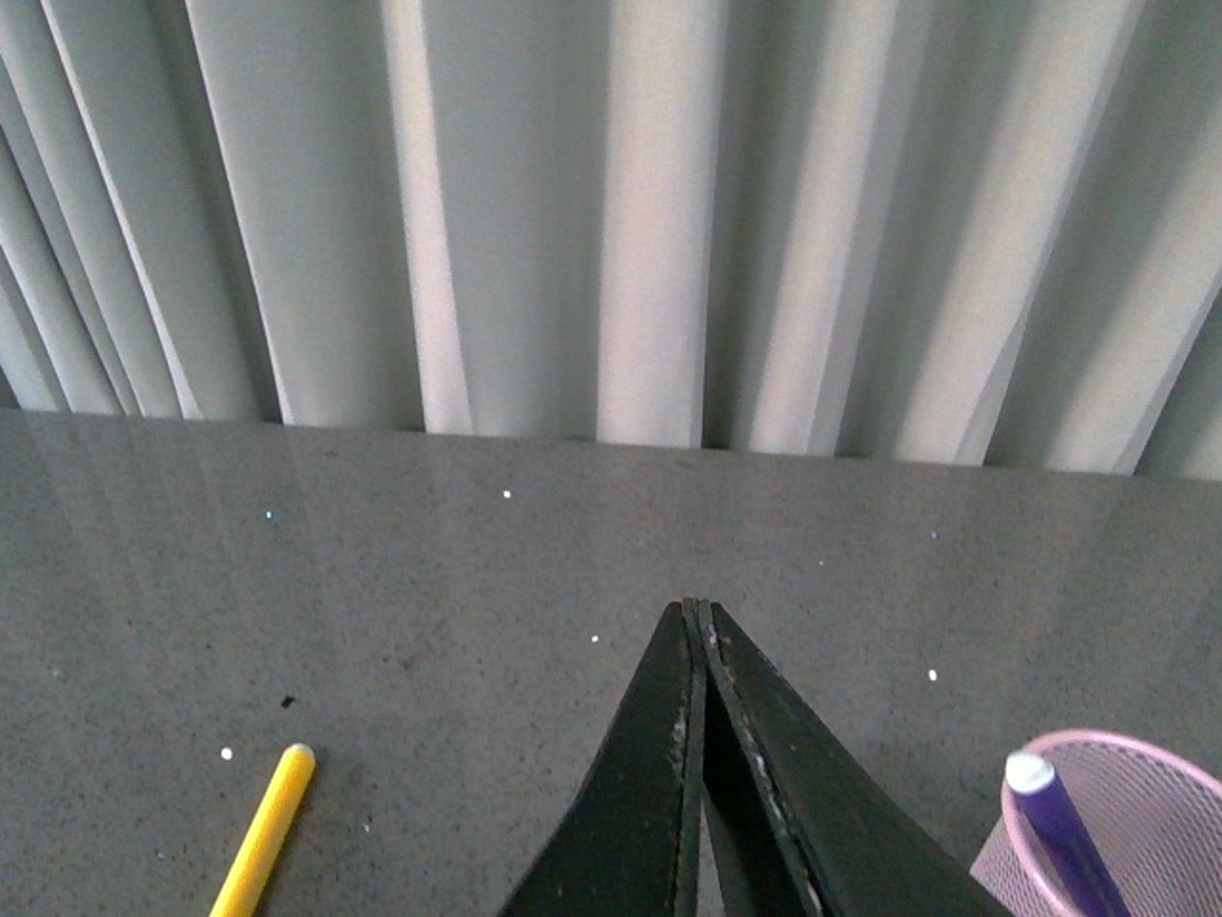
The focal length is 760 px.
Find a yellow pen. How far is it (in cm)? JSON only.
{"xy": [264, 839], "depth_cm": 32.7}
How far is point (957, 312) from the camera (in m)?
0.572
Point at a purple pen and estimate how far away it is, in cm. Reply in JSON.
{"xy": [1041, 797], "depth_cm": 24.6}
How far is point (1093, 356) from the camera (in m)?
0.597
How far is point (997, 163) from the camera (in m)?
0.512
